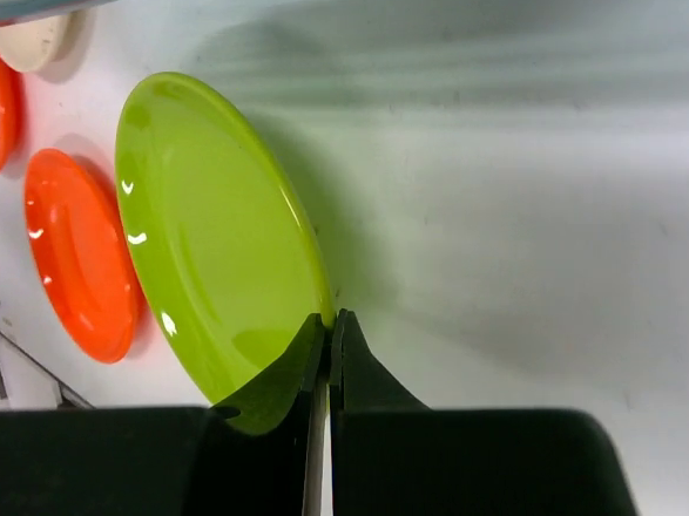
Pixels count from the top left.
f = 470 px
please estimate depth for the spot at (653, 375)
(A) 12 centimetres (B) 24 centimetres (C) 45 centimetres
A
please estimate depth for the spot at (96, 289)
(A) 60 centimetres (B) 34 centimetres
B
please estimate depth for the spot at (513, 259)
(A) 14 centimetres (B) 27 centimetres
A
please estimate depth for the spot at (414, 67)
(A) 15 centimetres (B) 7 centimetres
A
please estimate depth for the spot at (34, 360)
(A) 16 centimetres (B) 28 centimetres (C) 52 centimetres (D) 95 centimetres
C
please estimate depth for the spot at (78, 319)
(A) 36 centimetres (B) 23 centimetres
A
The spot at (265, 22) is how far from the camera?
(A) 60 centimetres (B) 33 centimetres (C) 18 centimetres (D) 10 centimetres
C
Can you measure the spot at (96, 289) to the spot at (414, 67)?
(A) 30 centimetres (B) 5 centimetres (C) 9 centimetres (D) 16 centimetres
A
